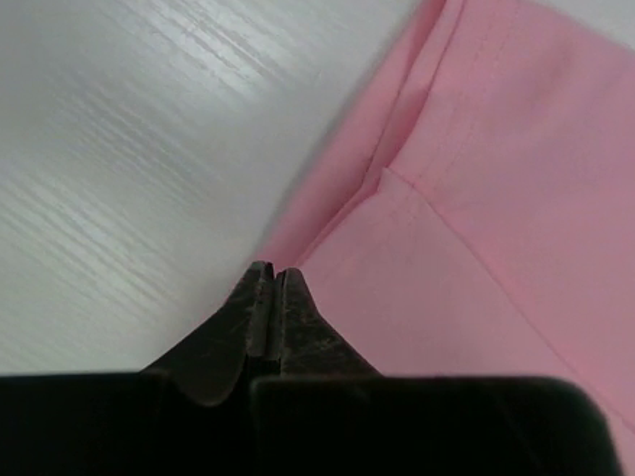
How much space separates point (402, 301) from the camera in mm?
196

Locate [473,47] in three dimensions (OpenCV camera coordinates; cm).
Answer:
(5.0, -6.1, 17.8)

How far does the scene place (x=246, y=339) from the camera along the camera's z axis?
0.095 m

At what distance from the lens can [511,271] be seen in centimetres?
19.7

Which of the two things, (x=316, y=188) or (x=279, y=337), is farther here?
(x=316, y=188)

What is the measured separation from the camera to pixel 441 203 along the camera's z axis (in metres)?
0.190

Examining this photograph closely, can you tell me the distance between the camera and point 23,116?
0.179 meters

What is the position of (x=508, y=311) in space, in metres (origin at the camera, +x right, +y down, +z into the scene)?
(0.066, 0.026, 0.199)

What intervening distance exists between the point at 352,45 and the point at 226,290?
92 millimetres

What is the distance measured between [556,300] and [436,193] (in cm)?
5.9

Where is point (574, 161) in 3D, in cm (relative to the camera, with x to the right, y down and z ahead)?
(8.6, -2.6, 18.9)

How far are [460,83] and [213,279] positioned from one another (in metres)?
0.104

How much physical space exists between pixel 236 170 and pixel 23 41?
7.9 cm

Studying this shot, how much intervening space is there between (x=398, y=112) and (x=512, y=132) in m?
0.038

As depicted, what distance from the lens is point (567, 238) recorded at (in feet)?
0.645

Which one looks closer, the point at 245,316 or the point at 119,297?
the point at 245,316

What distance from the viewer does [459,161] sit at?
18.6 centimetres

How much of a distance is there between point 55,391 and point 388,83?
0.541 ft

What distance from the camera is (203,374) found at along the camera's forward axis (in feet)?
0.261

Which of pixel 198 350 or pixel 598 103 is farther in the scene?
pixel 598 103

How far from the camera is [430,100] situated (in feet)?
0.590
